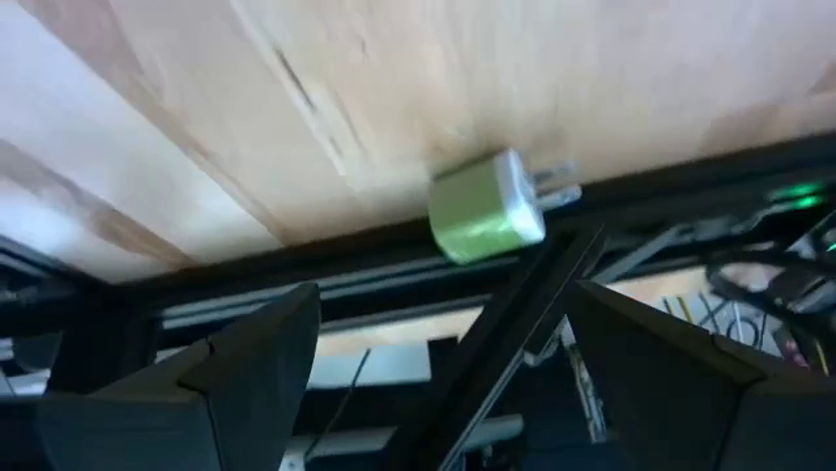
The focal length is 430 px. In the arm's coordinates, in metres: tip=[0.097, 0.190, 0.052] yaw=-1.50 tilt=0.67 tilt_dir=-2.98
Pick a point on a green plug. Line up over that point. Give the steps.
Green plug: pixel (487, 208)
Going straight down, the gripper lands at: (434, 124)
Offset right in the image ~ 0.018 m
Offset up in the image ~ -0.019 m
Image right, in the arm's axes = (cos(yaw), sin(yaw)) = (cos(-1.50), sin(-1.50)) = (0.071, -0.997)
Image up, in the arm's axes = (-sin(yaw), cos(yaw)) = (0.997, 0.071)
Move = offset right * image right + offset up * image up = 0.018 * (0.071, -0.997) + (-0.019) * (0.997, 0.071) = (-0.018, -0.019) m
Target = tip + move = (0.097, 0.190) + (-0.018, -0.019) = (0.079, 0.171) m
Distance to move = sqrt((-0.018)**2 + (-0.019)**2) = 0.026 m
Lined up already (within 0.02 m)? 0.026 >= 0.02, so no
